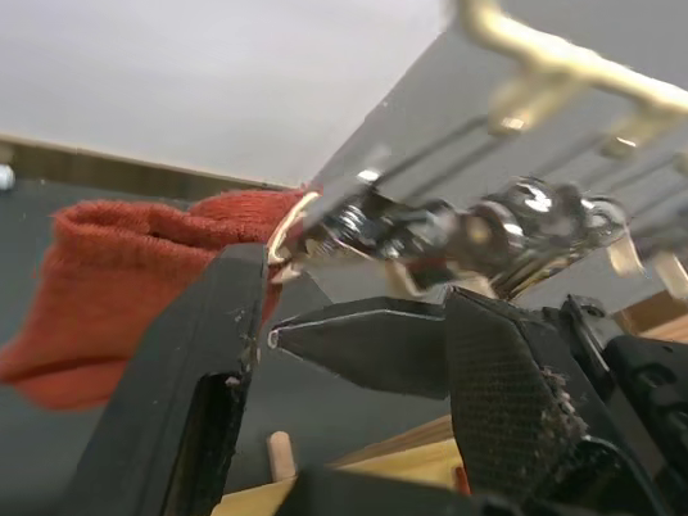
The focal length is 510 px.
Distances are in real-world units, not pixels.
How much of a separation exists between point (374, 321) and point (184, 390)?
0.075m

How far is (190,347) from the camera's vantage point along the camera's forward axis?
2.52 inches

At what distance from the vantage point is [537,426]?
68 millimetres

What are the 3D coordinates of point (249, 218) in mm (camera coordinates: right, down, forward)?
(-27, -11, 139)

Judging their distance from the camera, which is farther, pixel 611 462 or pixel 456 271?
pixel 456 271

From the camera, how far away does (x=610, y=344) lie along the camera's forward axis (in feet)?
0.416

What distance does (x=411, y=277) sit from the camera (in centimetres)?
13.5

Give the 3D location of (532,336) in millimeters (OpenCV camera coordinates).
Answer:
(28, 12, 78)

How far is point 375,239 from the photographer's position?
0.432 ft

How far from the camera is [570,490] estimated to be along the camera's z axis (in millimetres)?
64

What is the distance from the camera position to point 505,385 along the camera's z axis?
78mm

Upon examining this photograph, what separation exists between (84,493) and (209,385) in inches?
0.70

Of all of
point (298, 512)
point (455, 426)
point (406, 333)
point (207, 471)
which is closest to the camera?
point (298, 512)

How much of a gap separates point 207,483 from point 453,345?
5.1cm

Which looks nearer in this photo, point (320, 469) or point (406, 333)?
point (320, 469)

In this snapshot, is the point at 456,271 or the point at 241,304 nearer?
the point at 241,304

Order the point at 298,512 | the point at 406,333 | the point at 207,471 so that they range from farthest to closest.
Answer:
the point at 406,333 > the point at 207,471 > the point at 298,512

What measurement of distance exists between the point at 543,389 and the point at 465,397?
20 millimetres

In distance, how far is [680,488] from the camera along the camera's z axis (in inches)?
3.97

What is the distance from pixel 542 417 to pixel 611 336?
7.8 centimetres

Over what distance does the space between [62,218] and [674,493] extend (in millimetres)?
159

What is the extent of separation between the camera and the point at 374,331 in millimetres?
128

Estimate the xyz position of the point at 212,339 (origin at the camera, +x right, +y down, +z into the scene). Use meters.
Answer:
(-0.017, 0.011, 0.065)
